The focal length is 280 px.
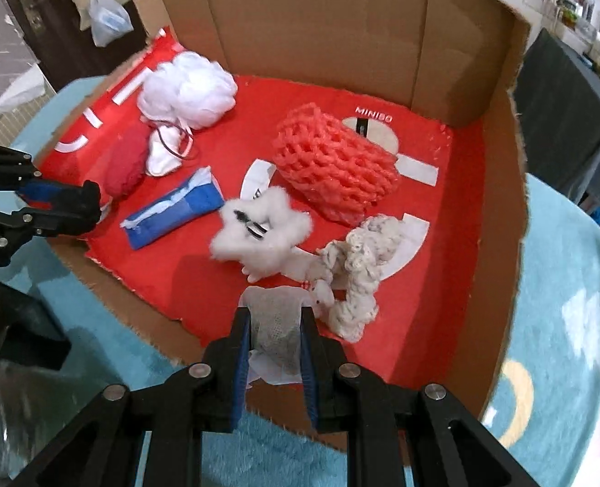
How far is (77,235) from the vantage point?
0.174 m

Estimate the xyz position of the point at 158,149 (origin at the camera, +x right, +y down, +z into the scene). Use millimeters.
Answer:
(-115, -78, 201)

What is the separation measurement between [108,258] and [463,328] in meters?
0.234

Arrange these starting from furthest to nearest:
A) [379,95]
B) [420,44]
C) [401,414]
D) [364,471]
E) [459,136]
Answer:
[379,95]
[459,136]
[420,44]
[401,414]
[364,471]

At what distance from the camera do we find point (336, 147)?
0.489ft

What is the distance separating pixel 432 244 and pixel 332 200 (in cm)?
7.5

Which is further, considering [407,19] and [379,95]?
[379,95]

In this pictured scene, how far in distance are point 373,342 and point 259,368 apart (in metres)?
0.071

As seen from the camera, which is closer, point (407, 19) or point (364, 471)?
point (364, 471)

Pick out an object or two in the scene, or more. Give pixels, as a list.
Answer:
- black block (18, 319)
- teal fluffy rug (562, 319)
- cream rope knot (359, 269)
- red foam net (334, 164)

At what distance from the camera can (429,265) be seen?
16.9 cm

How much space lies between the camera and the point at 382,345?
14.9 centimetres

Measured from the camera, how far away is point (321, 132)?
148 millimetres

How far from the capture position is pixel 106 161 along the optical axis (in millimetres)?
221

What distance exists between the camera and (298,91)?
0.257 m

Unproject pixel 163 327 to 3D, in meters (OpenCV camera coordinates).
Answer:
(-0.074, 0.047, 0.138)

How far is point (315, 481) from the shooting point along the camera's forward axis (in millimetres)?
118

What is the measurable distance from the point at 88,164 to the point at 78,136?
3.7 centimetres
